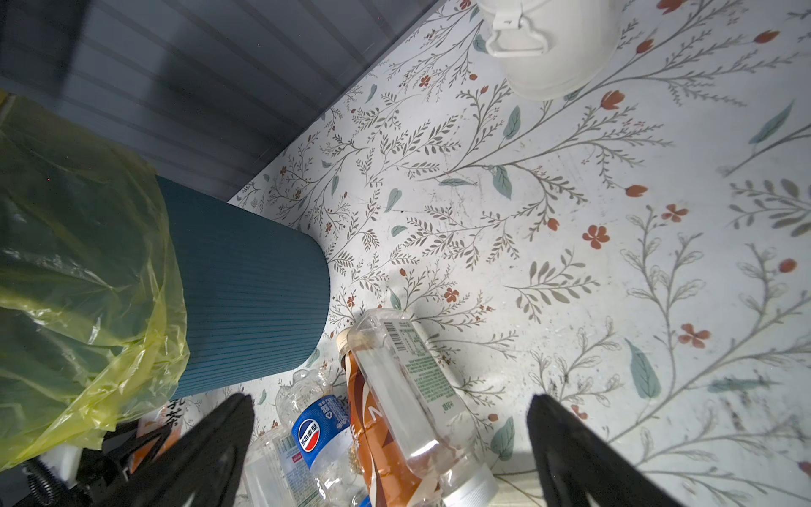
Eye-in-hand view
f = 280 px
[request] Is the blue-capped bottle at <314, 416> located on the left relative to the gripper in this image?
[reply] Yes
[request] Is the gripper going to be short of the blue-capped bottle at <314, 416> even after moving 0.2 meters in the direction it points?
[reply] No
